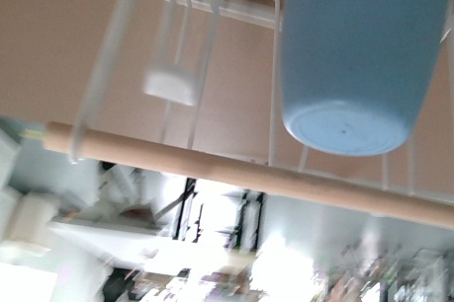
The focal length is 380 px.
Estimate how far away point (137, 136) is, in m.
0.58
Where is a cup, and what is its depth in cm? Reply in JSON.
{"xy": [367, 44], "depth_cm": 16.4}
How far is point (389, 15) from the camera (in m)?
0.17
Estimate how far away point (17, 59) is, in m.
0.43
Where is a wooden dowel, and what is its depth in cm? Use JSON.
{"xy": [271, 178], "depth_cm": 19.0}
